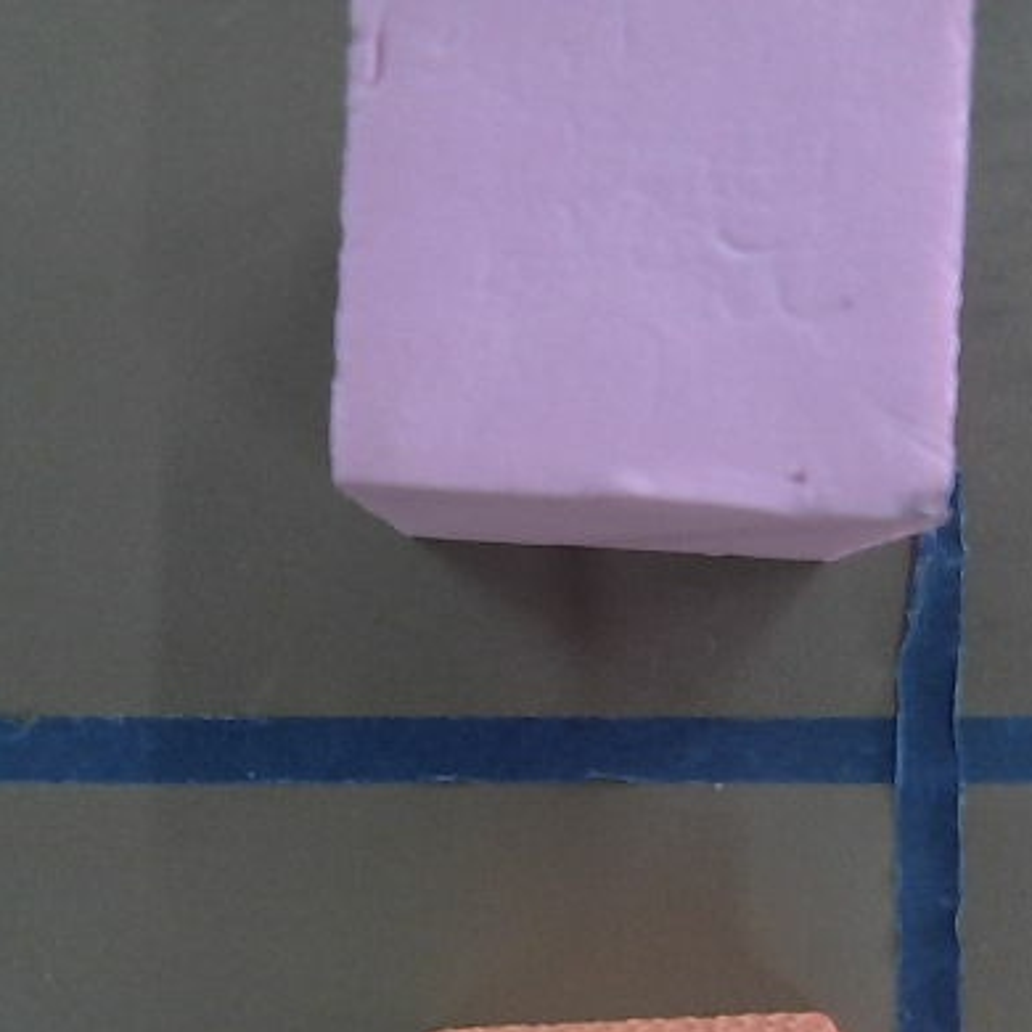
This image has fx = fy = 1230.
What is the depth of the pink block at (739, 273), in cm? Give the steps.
Actual span ≈ 6.1 cm
Endpoints: (342, 257), (958, 282)
Span in the image = √((958 − 342)² + (282 − 257)²) = 617 px
Depth = focal length × actual span ÷ span in the image = 1230 × 6.1 ÷ 617 = 12.2 cm
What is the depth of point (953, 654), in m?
0.181
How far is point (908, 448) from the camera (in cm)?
12.2
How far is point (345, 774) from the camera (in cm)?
17.9
